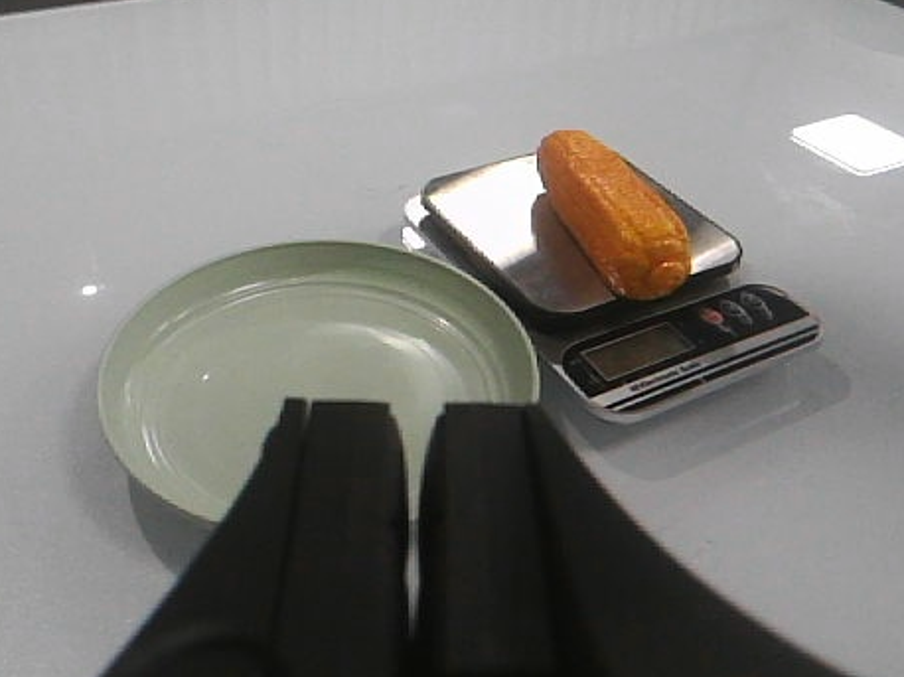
Let's figure out how wide the corn is. Use centimetres.
around 5 cm
For this image, determine the depth of the corn. Use centimetres.
around 47 cm
